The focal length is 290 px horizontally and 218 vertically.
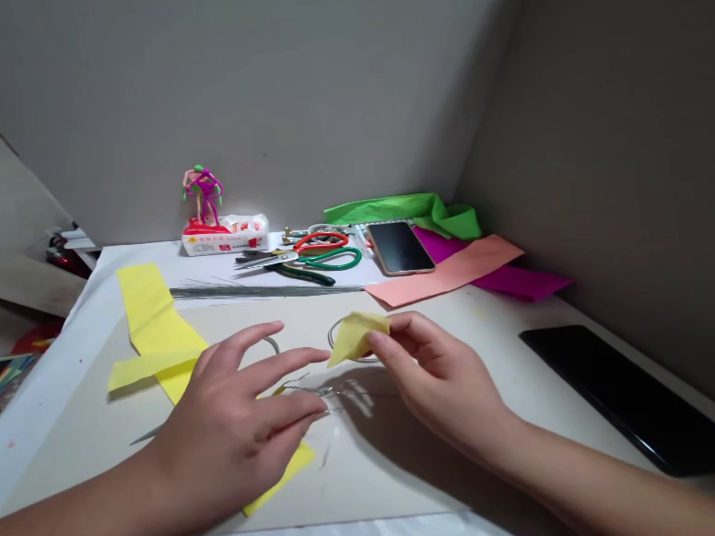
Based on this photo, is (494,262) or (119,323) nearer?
(119,323)

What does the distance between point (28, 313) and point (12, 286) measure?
187 millimetres

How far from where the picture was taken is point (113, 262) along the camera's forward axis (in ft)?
1.578

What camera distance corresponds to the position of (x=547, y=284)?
1.444 feet

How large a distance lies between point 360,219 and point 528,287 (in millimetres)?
330

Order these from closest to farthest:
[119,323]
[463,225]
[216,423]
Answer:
[216,423] → [119,323] → [463,225]

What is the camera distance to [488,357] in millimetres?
344

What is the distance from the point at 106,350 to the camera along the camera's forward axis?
298 mm

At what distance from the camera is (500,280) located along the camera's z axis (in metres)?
0.456

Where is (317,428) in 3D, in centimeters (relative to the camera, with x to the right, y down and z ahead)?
(-3.6, 19.1, 25.1)

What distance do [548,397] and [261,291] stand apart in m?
0.359

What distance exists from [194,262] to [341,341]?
41.2cm

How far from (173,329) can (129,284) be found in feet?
0.615

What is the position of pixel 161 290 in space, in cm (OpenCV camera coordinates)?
(-31.8, 4.9, 41.0)

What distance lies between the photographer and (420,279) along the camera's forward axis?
0.466 m

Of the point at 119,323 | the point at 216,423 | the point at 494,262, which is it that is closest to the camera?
the point at 216,423

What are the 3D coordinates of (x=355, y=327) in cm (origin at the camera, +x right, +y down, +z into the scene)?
(-0.3, 6.1, 22.7)

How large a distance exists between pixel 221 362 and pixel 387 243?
2.336ft

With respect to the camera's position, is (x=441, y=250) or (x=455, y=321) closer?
(x=455, y=321)

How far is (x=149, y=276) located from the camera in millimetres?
445

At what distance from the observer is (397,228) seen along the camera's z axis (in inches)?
31.13

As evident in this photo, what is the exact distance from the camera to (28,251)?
118.3 cm

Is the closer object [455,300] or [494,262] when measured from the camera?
[455,300]
